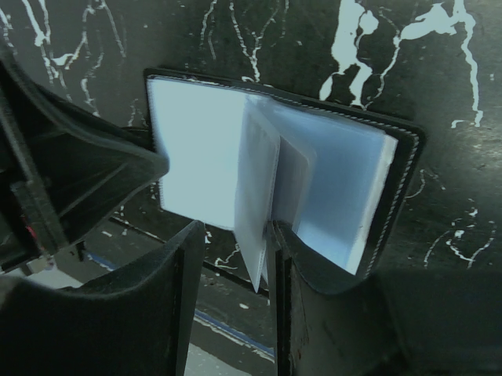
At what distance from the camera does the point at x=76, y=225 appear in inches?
About 6.4 inches
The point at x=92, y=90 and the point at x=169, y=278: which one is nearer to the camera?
The point at x=169, y=278
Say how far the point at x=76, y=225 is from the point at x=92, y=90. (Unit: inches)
About 4.2 inches
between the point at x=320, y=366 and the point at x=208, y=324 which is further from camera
The point at x=208, y=324
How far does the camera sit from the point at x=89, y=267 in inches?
About 13.4 inches
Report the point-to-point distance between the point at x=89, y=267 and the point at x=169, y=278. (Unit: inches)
About 12.2 inches
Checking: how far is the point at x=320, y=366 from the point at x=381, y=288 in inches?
About 1.4 inches
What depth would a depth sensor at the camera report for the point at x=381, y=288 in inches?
About 1.4 inches
